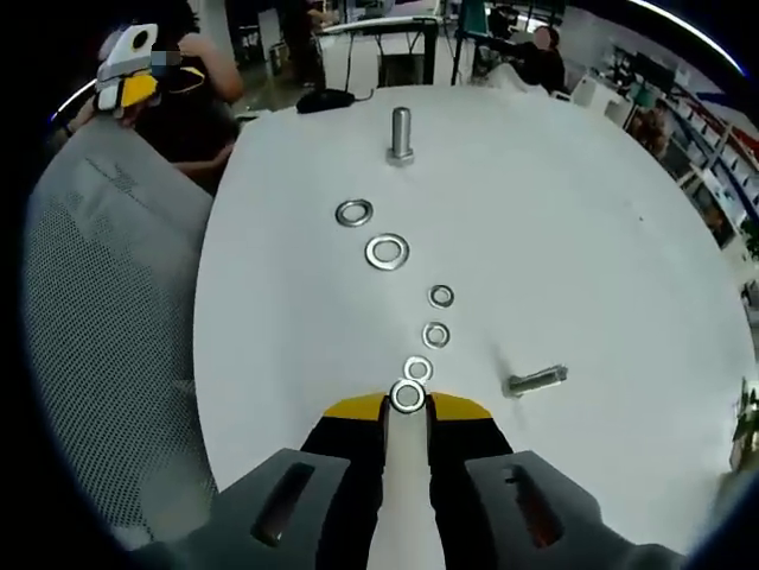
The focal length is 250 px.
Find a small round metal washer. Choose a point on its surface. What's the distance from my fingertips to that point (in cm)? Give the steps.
Where the fingertips would meet: at (416, 386), depth ≈ 12.8 cm
Small round metal washer: at (386, 238), depth ≈ 21.6 cm
Ahead = object depth − fingertip depth = 21.6 − 12.8 = 8.8 cm
Right of the fingertips ≈ -2.0 cm
Down from the fingertips ≈ -9.5 cm
Total distance = √(ahead² + right² + down²) = √(8.8² + (-2.0)² + (-9.5)²) = 13.1 cm
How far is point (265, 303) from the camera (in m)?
0.187
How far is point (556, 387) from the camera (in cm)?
15.2
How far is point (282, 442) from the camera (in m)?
0.135
